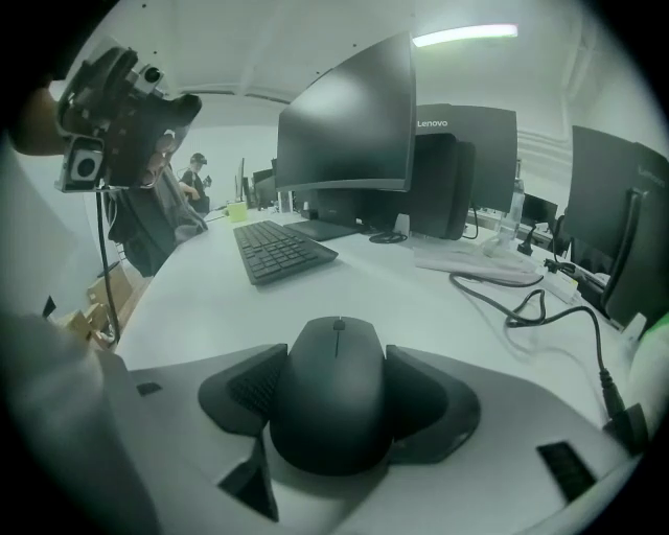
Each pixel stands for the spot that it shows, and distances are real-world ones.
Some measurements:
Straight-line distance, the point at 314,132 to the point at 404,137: 26.2cm.
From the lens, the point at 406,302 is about 16.6cm away.
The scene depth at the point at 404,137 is 18.6cm.
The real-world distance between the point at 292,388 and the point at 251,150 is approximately 424.3cm.
